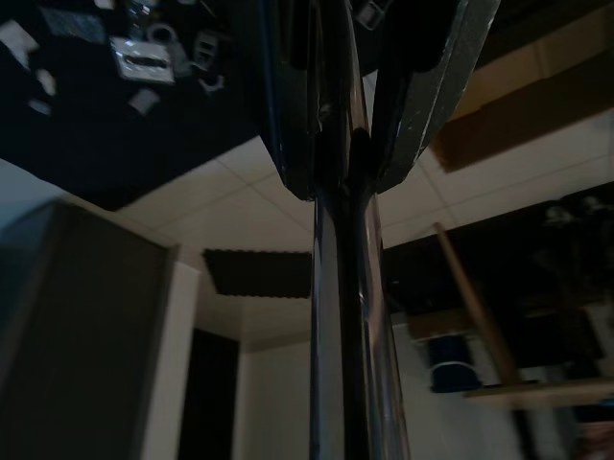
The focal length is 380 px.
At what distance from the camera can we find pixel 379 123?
8.3cm

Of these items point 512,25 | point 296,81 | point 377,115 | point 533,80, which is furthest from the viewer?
point 533,80

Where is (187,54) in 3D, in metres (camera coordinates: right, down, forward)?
(-0.288, -0.427, 0.908)

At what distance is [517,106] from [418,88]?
1.11 meters

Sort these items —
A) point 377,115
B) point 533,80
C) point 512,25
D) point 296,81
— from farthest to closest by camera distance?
1. point 533,80
2. point 512,25
3. point 377,115
4. point 296,81

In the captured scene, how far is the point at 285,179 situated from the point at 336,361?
4.2cm

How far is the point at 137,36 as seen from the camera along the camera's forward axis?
86.4cm

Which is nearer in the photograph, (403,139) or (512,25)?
(403,139)

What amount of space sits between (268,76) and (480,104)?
1.13 meters

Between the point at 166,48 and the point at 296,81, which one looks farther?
the point at 166,48

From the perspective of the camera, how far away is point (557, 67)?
3.104 ft

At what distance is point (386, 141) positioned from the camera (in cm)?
8.1

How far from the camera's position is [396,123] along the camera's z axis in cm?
7.4

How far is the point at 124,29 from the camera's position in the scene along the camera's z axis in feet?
2.82

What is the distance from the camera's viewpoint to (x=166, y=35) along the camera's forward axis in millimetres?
871

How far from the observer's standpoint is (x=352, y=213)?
0.08 meters

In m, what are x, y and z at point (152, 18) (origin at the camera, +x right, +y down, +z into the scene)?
(-0.342, -0.470, 0.833)

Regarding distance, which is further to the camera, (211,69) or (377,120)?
(211,69)

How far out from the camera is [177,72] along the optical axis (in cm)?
94.1

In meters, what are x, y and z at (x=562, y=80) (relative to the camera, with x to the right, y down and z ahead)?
(0.633, -0.380, 0.949)

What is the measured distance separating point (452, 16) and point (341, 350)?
61 millimetres

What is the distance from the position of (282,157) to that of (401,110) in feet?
0.08

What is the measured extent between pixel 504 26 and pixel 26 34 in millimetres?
1047
